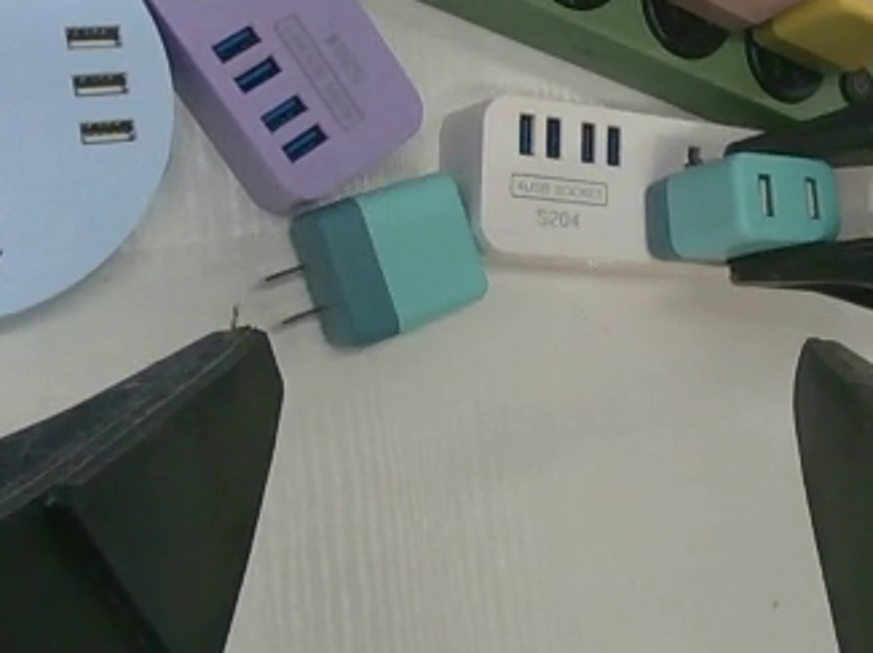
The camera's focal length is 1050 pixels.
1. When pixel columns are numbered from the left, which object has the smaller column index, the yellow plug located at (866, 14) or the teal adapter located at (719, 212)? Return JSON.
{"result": "the teal adapter"}
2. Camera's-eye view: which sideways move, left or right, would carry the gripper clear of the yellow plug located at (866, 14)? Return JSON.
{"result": "left"}
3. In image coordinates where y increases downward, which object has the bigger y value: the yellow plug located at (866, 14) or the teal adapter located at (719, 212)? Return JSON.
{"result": "the teal adapter"}
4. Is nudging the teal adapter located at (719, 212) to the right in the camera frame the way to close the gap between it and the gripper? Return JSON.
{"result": "no"}
